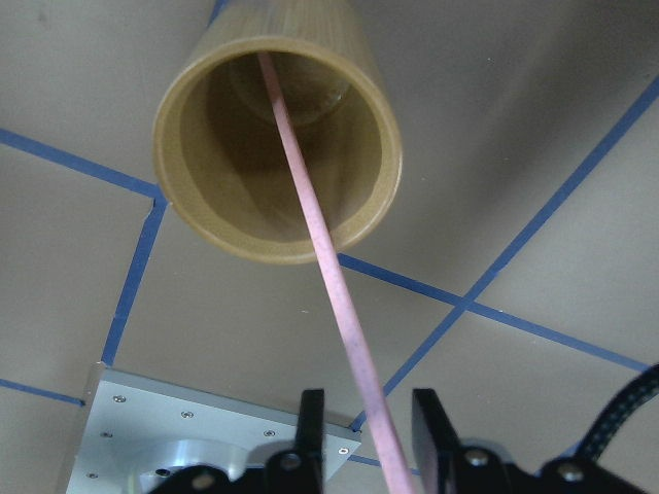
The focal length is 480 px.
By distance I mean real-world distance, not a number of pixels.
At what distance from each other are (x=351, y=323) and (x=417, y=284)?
0.210 meters

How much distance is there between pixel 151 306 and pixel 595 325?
35.5 cm

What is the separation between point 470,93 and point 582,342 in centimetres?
25.2

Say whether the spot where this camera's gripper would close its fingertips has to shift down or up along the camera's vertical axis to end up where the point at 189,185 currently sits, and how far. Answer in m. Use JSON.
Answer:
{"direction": "up", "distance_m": 0.079}

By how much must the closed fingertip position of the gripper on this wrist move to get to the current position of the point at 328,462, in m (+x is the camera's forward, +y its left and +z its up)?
(0.326, 0.014, -0.162)

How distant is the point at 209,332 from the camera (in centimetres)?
38.3

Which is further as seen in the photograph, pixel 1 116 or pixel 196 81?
pixel 1 116

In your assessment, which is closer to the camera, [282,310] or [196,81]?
[196,81]

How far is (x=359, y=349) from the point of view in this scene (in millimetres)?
152

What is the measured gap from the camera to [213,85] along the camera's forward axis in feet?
0.740

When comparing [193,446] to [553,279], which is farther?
[193,446]

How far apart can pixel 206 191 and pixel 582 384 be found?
1.338 ft

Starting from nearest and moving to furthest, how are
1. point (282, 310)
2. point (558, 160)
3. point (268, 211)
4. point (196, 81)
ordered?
point (196, 81), point (268, 211), point (558, 160), point (282, 310)

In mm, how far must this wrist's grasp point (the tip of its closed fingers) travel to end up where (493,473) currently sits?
59

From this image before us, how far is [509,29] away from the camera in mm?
252

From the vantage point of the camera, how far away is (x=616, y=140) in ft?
0.960

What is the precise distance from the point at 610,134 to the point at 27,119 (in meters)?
0.344

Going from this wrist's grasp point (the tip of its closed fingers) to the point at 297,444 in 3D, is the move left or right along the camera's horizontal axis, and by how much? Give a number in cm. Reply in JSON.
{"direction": "left", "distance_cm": 2.1}

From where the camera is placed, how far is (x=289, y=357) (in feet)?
1.325

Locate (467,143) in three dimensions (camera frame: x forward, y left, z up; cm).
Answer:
(29.1, -8.3, 6.3)

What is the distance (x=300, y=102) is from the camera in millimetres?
260

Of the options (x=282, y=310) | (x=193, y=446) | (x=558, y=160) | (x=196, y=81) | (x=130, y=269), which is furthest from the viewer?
(x=193, y=446)

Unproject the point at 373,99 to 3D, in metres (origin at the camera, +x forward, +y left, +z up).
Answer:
(0.146, -0.013, 0.045)

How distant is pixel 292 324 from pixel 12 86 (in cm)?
24.0

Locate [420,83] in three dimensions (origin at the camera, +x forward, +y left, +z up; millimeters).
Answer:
(268, -50, 91)

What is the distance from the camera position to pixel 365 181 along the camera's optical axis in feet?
0.601

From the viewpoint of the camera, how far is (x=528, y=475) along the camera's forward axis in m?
0.113
